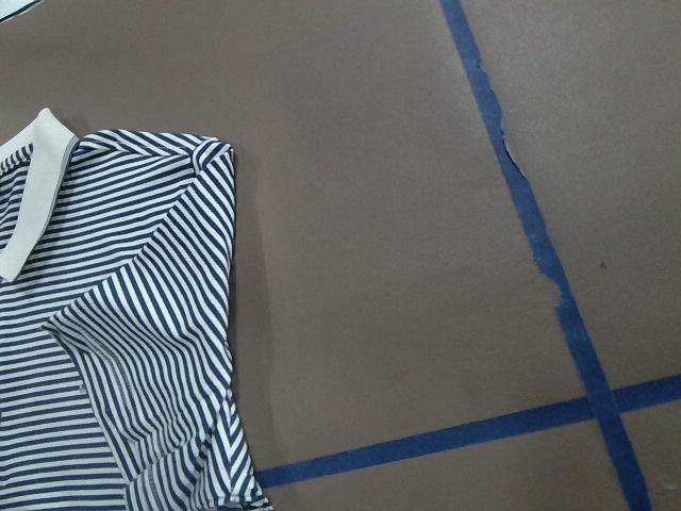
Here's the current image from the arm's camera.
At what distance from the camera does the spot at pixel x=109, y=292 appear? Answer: 30.6 centimetres
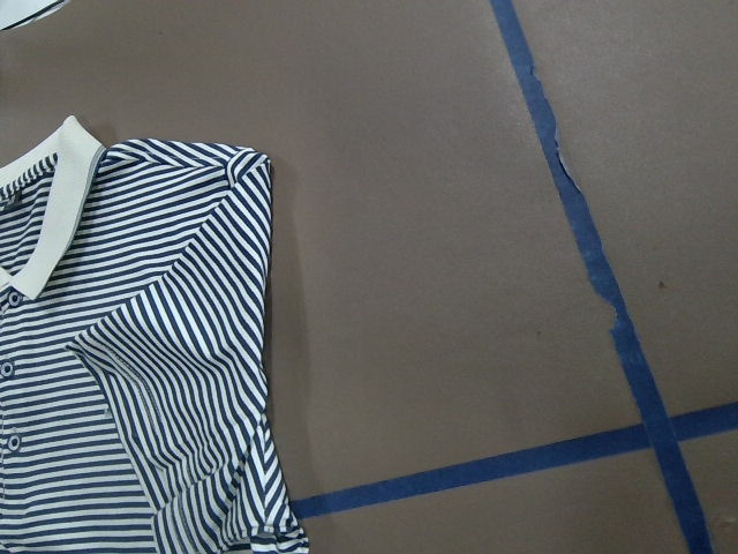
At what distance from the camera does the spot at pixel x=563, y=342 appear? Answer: 23.9 centimetres
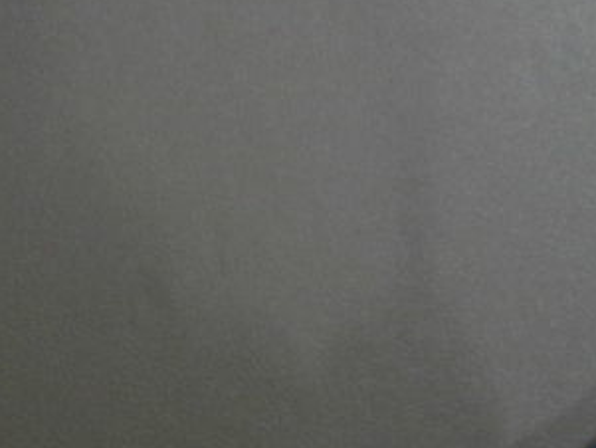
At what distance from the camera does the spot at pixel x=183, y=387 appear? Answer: 17.4 centimetres
